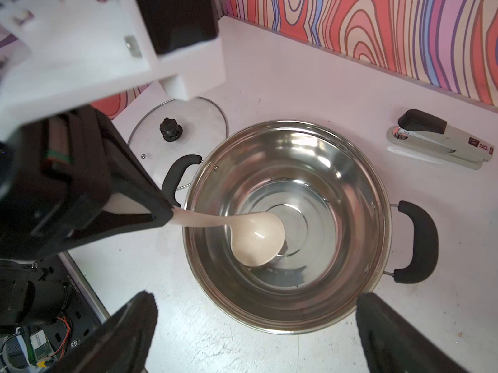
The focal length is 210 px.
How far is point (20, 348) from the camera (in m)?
0.35
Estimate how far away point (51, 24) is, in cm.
7.3
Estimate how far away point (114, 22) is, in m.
0.08
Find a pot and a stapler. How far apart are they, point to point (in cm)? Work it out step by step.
Pot: pixel (287, 168), depth ≈ 39.1 cm
Stapler: pixel (424, 134), depth ≈ 36.4 cm
Difference in the image plane ≈ 24.2 cm
Depth difference = 39.1 - 36.4 = 2.7 cm
Distance = √(difference in the image plane² + depth difference²) = √(24.2² + 2.7²) = 24.4 cm
